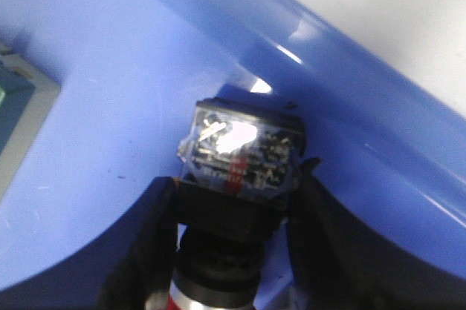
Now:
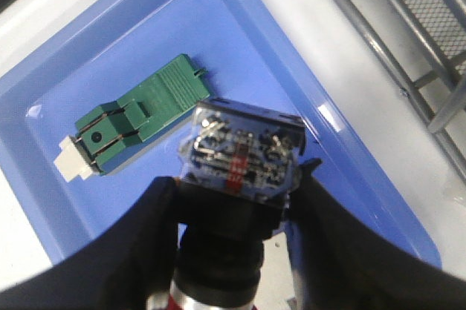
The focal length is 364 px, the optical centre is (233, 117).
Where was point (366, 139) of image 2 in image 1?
[384, 53]
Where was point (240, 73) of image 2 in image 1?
[84, 13]
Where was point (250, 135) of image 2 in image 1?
moved
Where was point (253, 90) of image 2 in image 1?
[121, 38]
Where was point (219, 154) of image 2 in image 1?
moved
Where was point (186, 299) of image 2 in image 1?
moved
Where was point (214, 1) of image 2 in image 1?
out of view
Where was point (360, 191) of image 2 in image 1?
[408, 171]
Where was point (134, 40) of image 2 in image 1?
out of view
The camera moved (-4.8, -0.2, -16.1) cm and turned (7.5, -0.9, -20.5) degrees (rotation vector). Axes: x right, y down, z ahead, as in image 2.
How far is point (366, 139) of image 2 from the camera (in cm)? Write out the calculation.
Match in image 1: (384, 53)
Lens distortion: small
With the camera's turn undone = (384, 53) rotated by (-7.5, 0.9, 20.5) degrees = (394, 158)
Disparity in x = 394 - 366 = 28 px
Pixels from centre = 394 - 233 = 161 px
Depth = (focal length × move right - pixels from centre × move ahead) / disparity = (364 × (-4.8) - 161 × (-16.1)) / 28 = (-1747.2 - (-2592.1)) / 28 = 844.9 / 28 = 30.2 cm
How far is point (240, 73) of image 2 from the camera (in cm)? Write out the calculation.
Match in image 1: (84, 13)
Lens distortion: small
With the camera's turn undone = (84, 13) rotated by (-7.5, 0.9, 20.5) degrees = (131, 20)
Disparity in x = 131 - 240 = -109 px
Pixels from centre = 131 - 233 = -102 px
Depth = (focal length × move right - pixels from centre × move ahead) / disparity = (364 × (-4.8) - (-102) × (-16.1)) / (-109) = (-1747.2 - 1642.2) / (-109) = -3389.4 / (-109) = 31.1 cm
